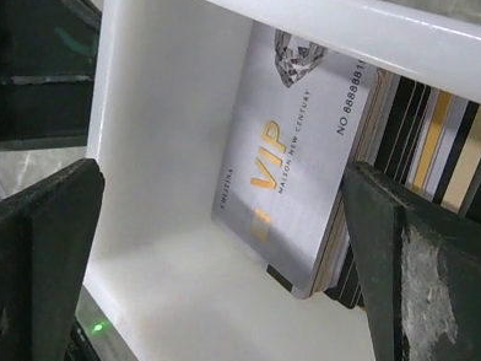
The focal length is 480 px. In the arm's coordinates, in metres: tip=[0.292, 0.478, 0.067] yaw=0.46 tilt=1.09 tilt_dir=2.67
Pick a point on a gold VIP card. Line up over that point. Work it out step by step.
Gold VIP card: pixel (302, 96)
Spot straight below the gripper: (277, 157)
Error right in the picture ≈ 0.010 m
Error up in the picture ≈ 0.021 m
Picture right, in the arm's axes = (cos(yaw), sin(yaw)) = (cos(0.46), sin(0.46)) = (0.896, 0.444)
Picture up, in the arm's axes = (-sin(yaw), cos(yaw)) = (-0.444, 0.896)
Move = error right × picture right + error up × picture up = 0.010 × (0.896, 0.444) + 0.021 × (-0.444, 0.896) = (0.000, 0.023) m
Target = tip + move = (0.292, 0.478) + (0.000, 0.023) = (0.292, 0.501) m
Length of the move = √(0.000² + 0.023²) = 0.023 m
Already lined up (within 0.02 m)? 0.023 ≥ 0.02, so no
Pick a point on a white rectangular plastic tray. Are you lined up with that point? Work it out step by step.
White rectangular plastic tray: pixel (223, 340)
Spot straight below the gripper: (277, 157)
Error right in the picture ≈ 0.005 m (as if seen from straight overhead; perspective puts the point's pixel left of the landing spot)
Error up in the picture ≈ -0.054 m
Picture right, in the arm's axes = (cos(yaw), sin(yaw)) = (cos(0.46), sin(0.46)) = (0.896, 0.444)
Picture up, in the arm's axes = (-sin(yaw), cos(yaw)) = (-0.444, 0.896)
Move = error right × picture right + error up × picture up = 0.005 × (0.896, 0.444) + (-0.054) × (-0.444, 0.896) = (0.028, -0.046) m
Target = tip + move = (0.292, 0.478) + (0.028, -0.046) = (0.320, 0.432) m
Length of the move = √(0.028² + (-0.046)²) = 0.054 m
Lined up (within 0.02 m)? 0.054 ≥ 0.02, so no
